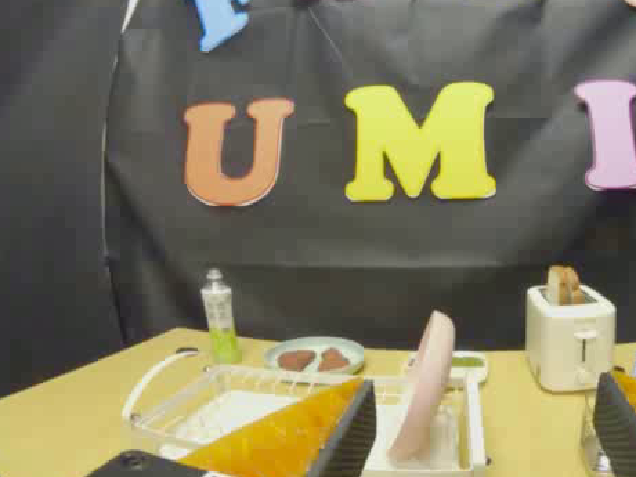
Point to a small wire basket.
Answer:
[596,451]

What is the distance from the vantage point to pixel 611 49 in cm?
81.9

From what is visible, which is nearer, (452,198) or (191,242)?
(452,198)

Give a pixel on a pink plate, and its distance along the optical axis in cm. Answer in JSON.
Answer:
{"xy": [425, 386], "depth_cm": 40.6}

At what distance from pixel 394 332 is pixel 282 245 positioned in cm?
35.3

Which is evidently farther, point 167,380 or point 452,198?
point 452,198

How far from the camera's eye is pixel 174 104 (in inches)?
45.95

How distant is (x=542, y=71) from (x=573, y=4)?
0.25m

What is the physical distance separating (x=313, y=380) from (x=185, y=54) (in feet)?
3.43

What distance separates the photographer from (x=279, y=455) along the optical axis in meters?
0.11

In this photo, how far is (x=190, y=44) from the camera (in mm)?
1158

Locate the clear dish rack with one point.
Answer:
(217, 403)

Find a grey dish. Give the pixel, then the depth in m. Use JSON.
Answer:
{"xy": [314, 356], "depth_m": 0.884}

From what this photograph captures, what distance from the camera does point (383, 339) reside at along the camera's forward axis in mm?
1025

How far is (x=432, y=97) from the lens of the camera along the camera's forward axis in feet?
3.18

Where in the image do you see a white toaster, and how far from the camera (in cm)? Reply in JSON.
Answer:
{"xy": [570, 336], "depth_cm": 59.0}

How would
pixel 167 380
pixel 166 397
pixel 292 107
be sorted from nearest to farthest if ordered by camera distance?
pixel 166 397 → pixel 167 380 → pixel 292 107

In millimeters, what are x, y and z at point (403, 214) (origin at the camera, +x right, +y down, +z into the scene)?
(192, -61, 997)

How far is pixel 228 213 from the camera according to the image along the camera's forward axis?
1123mm

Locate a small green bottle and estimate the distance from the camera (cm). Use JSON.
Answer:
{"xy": [220, 320], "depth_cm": 88.0}

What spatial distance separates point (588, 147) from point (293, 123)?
708 mm

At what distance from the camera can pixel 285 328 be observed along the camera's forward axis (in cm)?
109.6

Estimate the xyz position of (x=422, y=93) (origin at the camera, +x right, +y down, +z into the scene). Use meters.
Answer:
(0.228, -0.389, 0.973)
